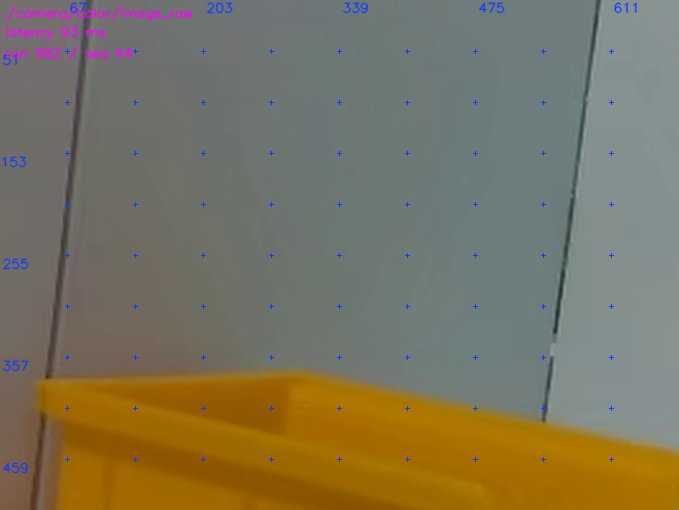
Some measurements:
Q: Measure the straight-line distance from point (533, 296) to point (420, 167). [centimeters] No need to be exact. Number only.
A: 15
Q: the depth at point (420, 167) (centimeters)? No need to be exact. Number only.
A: 75
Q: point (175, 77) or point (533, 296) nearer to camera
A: point (175, 77)
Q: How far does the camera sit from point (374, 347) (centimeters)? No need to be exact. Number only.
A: 74
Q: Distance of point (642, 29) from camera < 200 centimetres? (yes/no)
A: yes
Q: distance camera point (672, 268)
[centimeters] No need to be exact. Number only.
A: 86
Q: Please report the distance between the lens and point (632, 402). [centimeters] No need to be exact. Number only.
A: 87
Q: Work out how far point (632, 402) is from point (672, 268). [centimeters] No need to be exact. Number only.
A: 8
